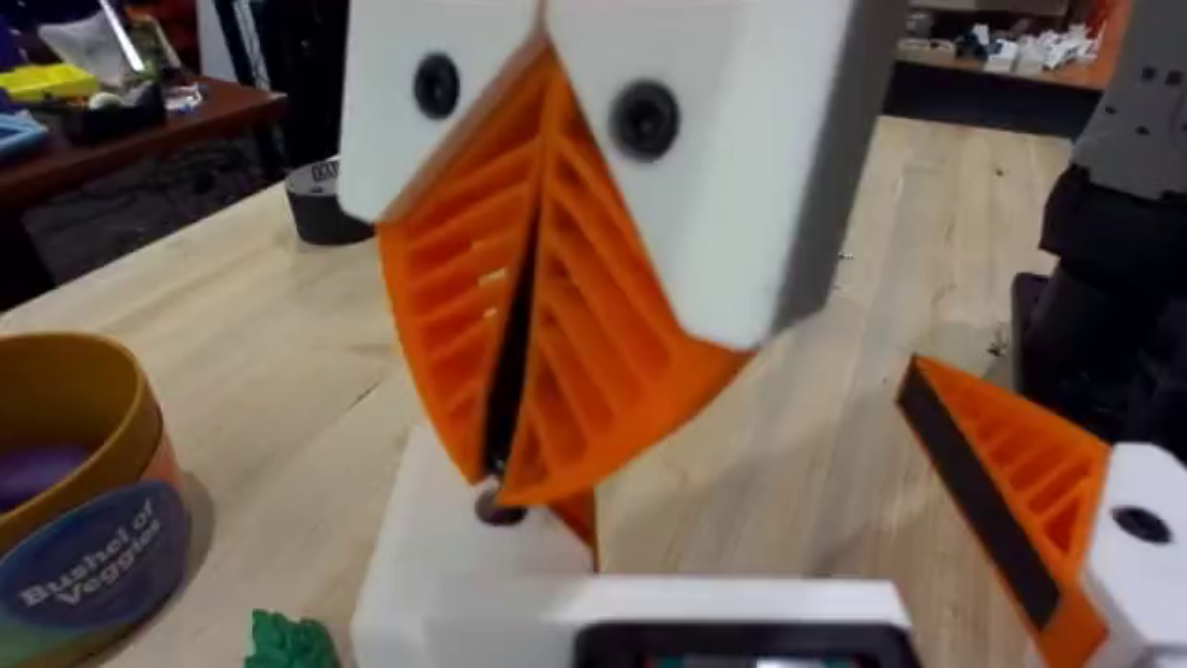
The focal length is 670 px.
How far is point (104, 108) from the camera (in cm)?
113.0
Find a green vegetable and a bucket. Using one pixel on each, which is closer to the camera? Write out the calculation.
Green vegetable: at (288, 639), depth ~ 27.8 cm
Bucket: at (93, 362), depth ~ 33.6 cm
Comparison: 27.8 < 33.6
Closer: green vegetable
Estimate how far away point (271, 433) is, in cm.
41.5
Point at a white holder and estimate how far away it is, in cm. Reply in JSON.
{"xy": [436, 559], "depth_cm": 12.0}
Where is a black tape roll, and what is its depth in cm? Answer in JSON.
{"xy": [325, 201], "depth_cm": 59.1}
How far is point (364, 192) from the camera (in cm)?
14.8
